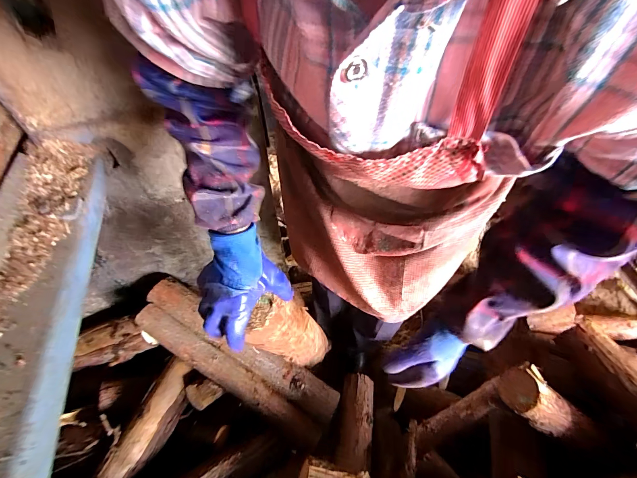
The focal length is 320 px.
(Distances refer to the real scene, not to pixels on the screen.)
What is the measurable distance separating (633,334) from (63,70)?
1831 mm

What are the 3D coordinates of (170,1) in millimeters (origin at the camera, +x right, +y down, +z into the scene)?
(-82, -131, 175)

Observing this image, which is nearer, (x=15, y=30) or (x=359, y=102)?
(x=359, y=102)

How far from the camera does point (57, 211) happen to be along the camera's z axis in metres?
0.466

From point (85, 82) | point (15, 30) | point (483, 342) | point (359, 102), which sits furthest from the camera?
point (85, 82)

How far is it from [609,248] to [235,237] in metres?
0.378

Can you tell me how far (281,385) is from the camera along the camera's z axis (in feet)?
2.612

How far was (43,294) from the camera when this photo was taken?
39.1 centimetres

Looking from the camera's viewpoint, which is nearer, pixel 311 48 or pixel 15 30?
pixel 311 48

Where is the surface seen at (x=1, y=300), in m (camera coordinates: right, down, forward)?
(-0.387, 0.075, 0.385)

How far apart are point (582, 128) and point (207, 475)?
0.861m

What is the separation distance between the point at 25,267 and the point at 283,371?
58.3 centimetres

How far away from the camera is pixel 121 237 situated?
2.497ft

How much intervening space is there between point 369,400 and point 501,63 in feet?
2.806

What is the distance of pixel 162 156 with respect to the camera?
24.73 inches

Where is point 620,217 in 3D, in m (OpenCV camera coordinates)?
(0.243, -0.017, 0.255)

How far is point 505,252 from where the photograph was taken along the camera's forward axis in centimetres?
34.2

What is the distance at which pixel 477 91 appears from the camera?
0.177 meters

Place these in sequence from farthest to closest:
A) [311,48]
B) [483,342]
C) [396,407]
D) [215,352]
[396,407] → [215,352] → [483,342] → [311,48]

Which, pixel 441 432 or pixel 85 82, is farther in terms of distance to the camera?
pixel 441 432

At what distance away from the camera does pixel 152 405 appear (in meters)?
0.766

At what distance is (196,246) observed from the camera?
0.865m

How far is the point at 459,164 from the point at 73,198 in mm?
551
